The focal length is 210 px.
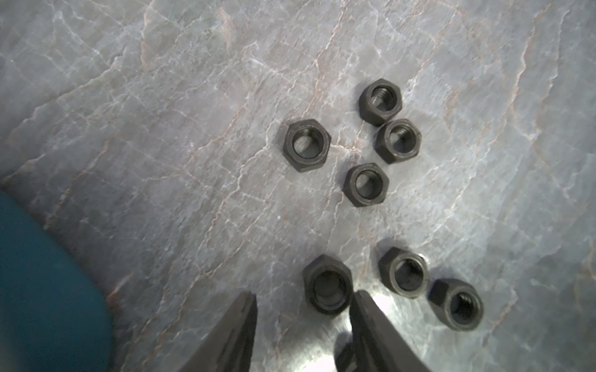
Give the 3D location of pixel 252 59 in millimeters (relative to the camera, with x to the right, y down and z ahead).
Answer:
(-29, -71, 127)

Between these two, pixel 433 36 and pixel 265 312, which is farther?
pixel 433 36

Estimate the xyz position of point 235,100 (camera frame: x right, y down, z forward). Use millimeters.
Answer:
(-38, -45, 123)

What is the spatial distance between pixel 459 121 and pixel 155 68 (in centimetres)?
18.6

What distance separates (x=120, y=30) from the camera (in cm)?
12.4

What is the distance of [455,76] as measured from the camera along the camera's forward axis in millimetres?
133

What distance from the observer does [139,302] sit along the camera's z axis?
0.108 m

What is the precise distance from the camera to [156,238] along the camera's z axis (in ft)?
0.367

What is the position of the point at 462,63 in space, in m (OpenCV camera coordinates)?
(0.104, -0.072, 0.135)

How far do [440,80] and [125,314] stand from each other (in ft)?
0.716

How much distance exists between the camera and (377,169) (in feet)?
0.362

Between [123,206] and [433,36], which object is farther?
[433,36]

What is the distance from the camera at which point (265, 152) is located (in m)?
0.120

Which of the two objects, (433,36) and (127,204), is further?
(433,36)

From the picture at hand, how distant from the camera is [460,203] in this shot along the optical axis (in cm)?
12.3

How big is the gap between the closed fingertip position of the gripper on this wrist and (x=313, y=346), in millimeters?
34

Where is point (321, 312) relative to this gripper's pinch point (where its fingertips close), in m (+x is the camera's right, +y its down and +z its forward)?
(0.010, 0.009, 0.007)

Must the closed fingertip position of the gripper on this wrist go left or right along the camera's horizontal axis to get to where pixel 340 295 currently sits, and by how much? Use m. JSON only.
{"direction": "right", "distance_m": 0.020}

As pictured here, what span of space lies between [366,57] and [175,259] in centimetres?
15.7

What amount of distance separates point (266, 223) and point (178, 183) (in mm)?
53

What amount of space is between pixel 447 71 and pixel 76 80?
223 millimetres

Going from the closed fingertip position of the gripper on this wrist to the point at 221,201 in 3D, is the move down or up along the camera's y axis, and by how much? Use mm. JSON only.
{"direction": "up", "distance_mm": 41}

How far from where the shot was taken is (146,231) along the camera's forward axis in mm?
112

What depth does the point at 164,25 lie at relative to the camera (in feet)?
0.415
